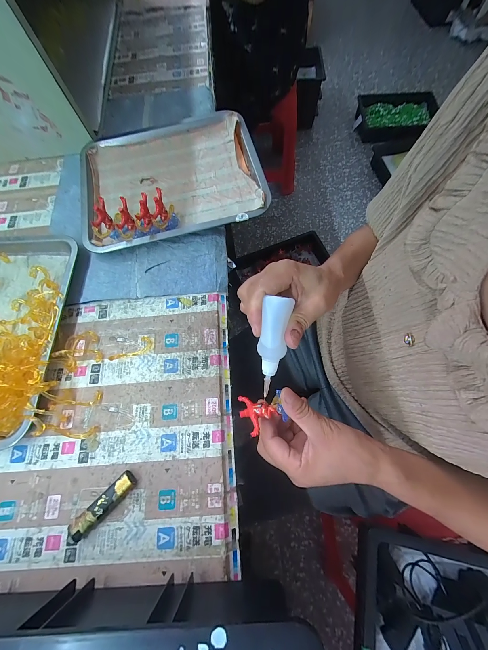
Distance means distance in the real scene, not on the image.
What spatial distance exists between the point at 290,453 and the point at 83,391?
28.0 cm

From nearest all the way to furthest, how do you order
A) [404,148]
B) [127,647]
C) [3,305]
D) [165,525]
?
[127,647] → [165,525] → [3,305] → [404,148]

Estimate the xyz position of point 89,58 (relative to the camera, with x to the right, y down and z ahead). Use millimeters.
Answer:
(-428, -738, 659)

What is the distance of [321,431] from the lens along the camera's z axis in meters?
0.233

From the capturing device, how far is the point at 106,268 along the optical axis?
0.384m

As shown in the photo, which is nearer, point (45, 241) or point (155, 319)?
point (155, 319)

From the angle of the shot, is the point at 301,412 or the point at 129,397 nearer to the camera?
the point at 301,412

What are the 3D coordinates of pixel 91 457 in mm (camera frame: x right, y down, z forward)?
(-189, 165, 295)

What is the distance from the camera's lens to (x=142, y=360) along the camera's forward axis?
33.4cm

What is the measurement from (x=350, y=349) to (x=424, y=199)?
7.58 inches

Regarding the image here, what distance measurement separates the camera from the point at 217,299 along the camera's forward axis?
1.186ft

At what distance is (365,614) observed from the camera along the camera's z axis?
0.373 meters

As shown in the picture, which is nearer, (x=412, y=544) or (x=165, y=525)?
(x=165, y=525)

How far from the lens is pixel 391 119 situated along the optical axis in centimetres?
136.1

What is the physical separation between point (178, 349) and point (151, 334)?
0.153 ft

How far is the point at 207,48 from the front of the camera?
590 millimetres

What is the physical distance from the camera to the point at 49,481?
288mm

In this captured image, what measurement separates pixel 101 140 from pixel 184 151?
0.522 ft

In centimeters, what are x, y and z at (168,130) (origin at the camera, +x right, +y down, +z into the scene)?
(-14.8, -38.2, 46.7)

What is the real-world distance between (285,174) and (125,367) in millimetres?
1346

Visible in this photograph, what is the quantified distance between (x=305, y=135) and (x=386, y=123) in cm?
45.0

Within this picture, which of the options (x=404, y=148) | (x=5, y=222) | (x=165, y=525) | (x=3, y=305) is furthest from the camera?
(x=404, y=148)

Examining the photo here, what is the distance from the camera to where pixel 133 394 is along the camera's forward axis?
0.318 m
